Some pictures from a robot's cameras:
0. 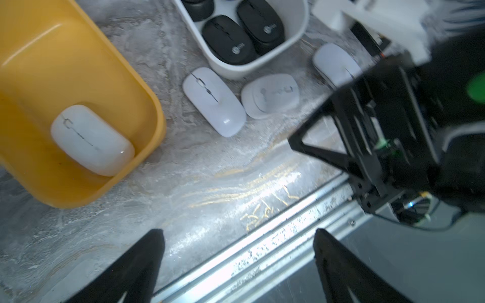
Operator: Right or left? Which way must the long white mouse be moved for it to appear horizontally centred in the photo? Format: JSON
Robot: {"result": "left"}
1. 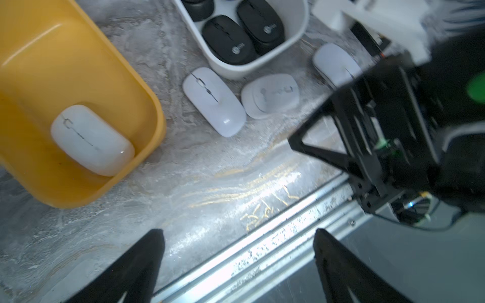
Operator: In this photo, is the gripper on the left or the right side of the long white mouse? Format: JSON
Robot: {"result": "left"}
